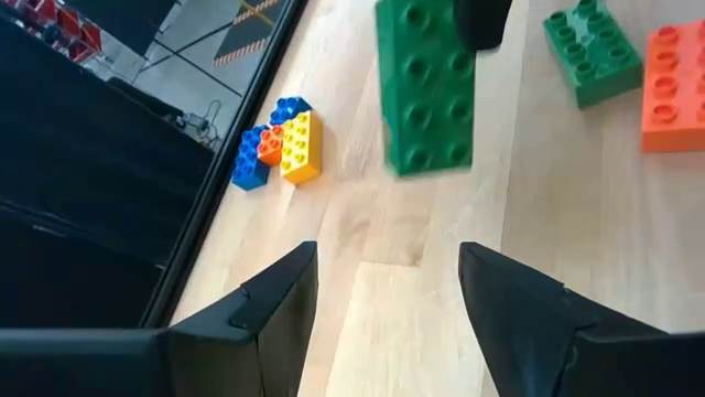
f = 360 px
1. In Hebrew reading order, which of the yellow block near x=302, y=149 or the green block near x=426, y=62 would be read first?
The green block
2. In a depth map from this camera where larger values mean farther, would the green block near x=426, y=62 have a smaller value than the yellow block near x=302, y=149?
Yes
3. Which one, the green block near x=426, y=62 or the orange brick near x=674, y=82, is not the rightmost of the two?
The green block
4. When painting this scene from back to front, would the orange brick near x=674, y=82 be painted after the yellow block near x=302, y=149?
Yes
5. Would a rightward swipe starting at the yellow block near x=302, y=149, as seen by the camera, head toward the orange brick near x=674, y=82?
Yes
